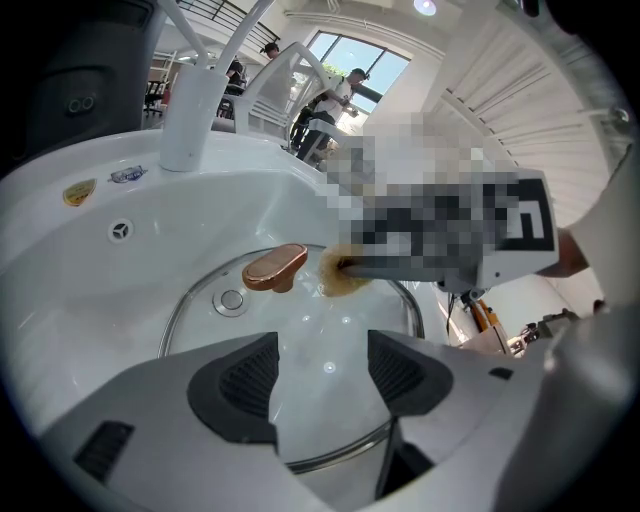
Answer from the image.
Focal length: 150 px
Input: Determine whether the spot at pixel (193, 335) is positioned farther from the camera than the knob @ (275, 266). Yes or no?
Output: yes
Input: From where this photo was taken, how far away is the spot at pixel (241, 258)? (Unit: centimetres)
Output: 27.4 centimetres
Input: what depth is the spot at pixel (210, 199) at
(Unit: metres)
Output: 0.173 metres
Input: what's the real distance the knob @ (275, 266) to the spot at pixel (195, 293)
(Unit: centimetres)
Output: 18.5 centimetres
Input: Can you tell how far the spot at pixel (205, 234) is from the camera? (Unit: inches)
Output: 7.7 inches
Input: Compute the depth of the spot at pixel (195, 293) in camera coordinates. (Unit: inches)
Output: 7.8 inches
